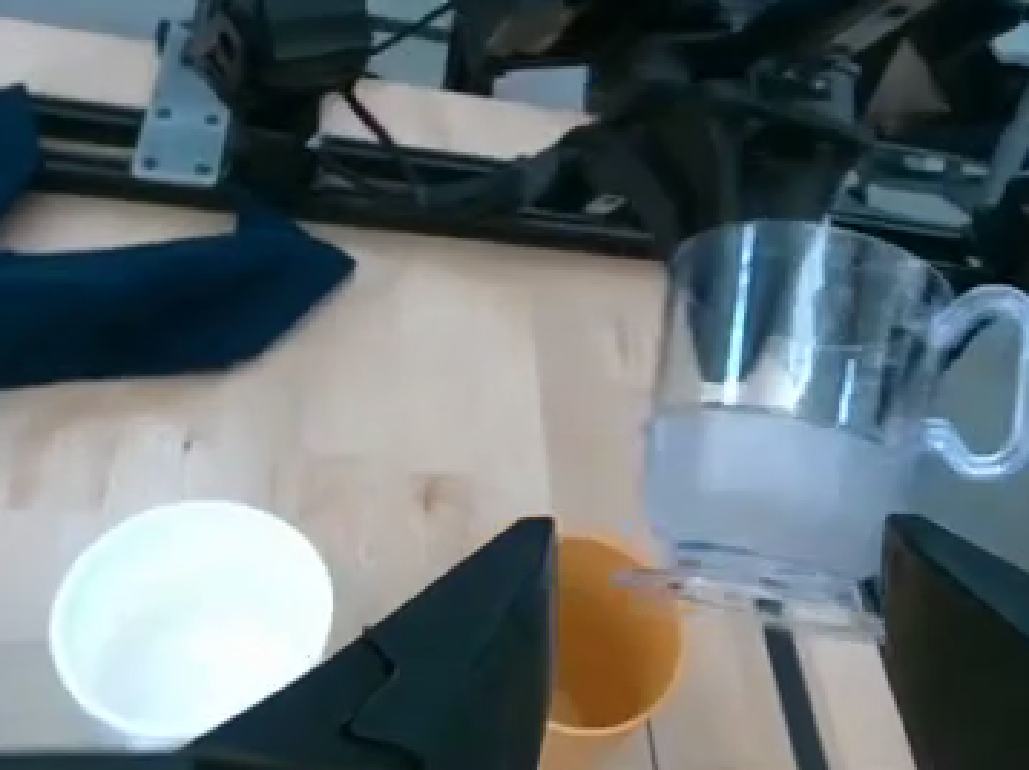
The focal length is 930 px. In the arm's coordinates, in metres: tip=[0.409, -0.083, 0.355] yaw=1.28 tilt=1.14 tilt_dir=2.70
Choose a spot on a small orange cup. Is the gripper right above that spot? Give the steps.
Small orange cup: at (593, 647)
Where the gripper would land: below the picture
Gap right in the picture ≈ 0.050 m
Gap up in the picture ≈ 0.138 m
Picture right, in the arm's axes = (cos(yaw), sin(yaw)) = (cos(1.28), sin(1.28)) = (0.287, 0.958)
Picture up, in the arm's axes = (-sin(yaw), cos(yaw)) = (-0.958, 0.287)
Move = gap right × picture right + gap up × picture up = 0.050 × (0.287, 0.958) + 0.138 × (-0.958, 0.287) = (-0.118, 0.088) m
Target = tip + move = (0.409, -0.083) + (-0.118, 0.088) = (0.291, 0.005) m
Length of the move = √((-0.118)² + 0.088²) = 0.147 m
Lined up (within 0.02 m)? 0.147 ≥ 0.02, so no
